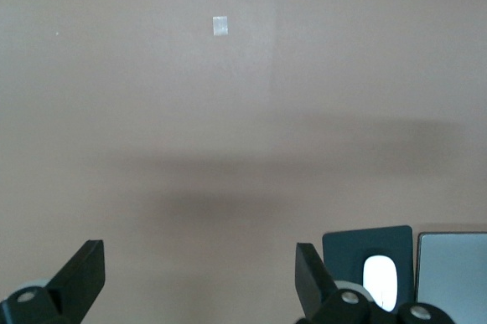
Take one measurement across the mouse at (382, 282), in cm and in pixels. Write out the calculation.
Real span ≈ 6.0 cm
Opposite edges: (363, 282), (396, 282)
Span in the image = 396 − 363 = 33 px
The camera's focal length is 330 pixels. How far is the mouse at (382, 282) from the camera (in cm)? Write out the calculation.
Depth = focal length × real span / span in the image = 330 × 6.0 / 33 = 60.0 cm
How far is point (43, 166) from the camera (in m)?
0.583
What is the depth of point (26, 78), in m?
0.564
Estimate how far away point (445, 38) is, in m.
0.538
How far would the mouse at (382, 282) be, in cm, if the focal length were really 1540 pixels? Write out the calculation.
Depth = focal length × real span / span in the image = 1540 × 6.0 / 33 = 280.0 cm
